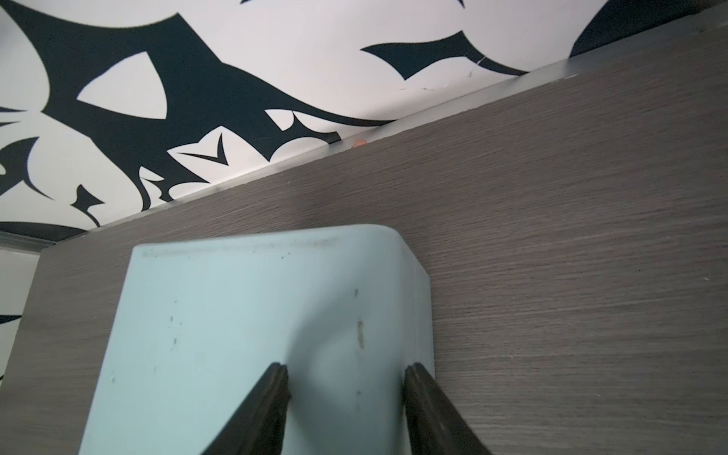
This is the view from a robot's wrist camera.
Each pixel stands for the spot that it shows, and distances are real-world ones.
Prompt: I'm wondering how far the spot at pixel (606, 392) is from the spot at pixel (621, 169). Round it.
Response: 17 cm

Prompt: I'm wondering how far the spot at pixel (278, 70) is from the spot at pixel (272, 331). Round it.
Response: 26 cm

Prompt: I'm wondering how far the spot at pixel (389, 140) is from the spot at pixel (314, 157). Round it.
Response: 11 cm

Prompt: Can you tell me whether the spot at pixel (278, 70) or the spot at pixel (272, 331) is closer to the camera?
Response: the spot at pixel (272, 331)

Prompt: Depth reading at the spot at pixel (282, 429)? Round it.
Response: 9 cm

